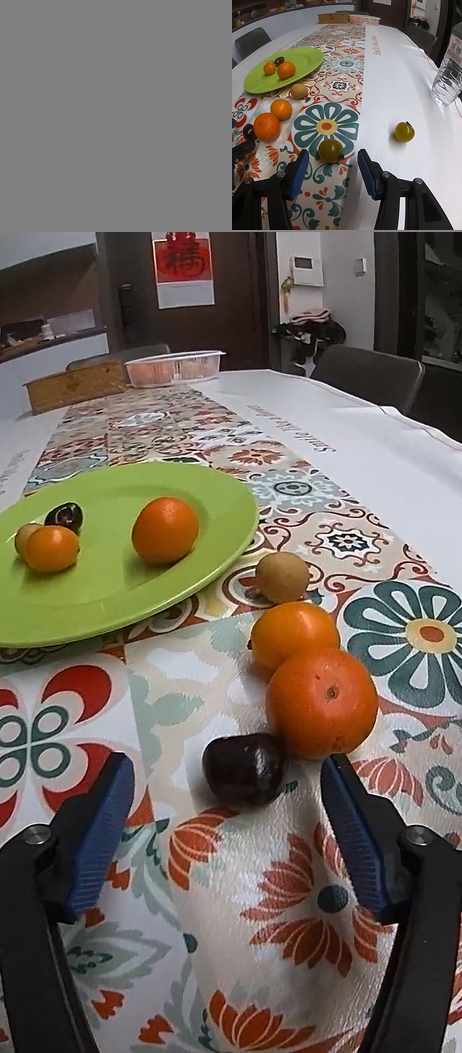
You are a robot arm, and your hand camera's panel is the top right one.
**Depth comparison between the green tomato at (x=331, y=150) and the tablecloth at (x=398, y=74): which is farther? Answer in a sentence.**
Between the green tomato at (x=331, y=150) and the tablecloth at (x=398, y=74), the object deeper in the scene is the tablecloth.

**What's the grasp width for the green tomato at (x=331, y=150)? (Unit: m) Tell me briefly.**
The width of the green tomato at (x=331, y=150) is 0.028 meters.

